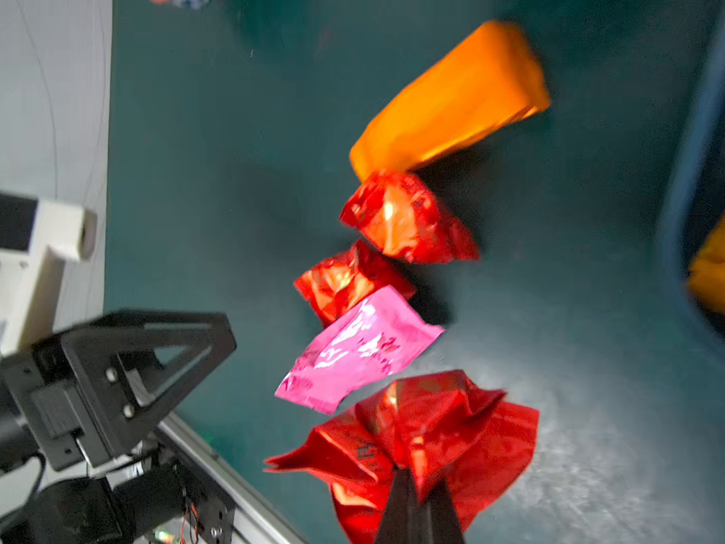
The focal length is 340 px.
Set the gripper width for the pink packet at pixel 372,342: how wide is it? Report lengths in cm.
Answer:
About 5.0 centimetres across.
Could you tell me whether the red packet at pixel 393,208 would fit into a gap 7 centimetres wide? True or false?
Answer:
true
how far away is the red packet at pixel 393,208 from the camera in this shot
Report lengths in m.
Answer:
It's 0.211 metres away.
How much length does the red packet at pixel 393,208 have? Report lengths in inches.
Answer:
Looks like 3.0 inches.
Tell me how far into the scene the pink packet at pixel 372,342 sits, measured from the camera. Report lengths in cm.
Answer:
23.3 centimetres from the camera.
